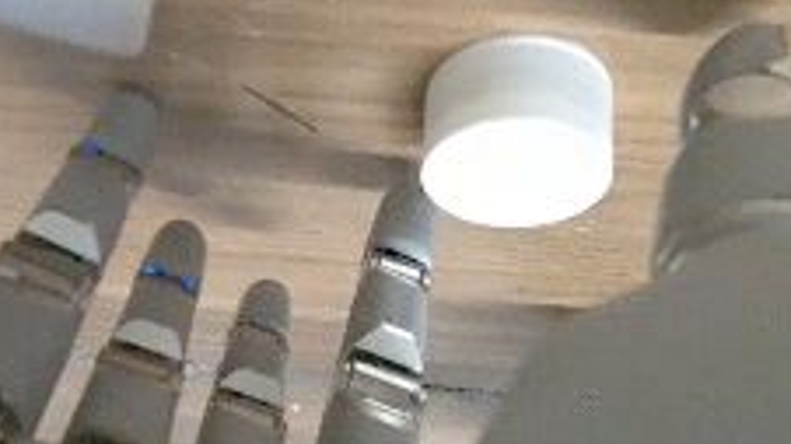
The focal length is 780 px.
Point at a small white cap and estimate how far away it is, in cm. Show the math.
Position in the image: (516, 173)
Endpoints: (425, 131), (610, 131)
Span in pixels = 610 − 425 = 185 px
Real span ≈ 3.4 cm
Distance = focal length × real span / span in pixels = 780 × 3.4 / 185 = 14.3 cm
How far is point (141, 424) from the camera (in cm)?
13.4
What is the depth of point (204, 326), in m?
0.306
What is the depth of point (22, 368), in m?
0.108
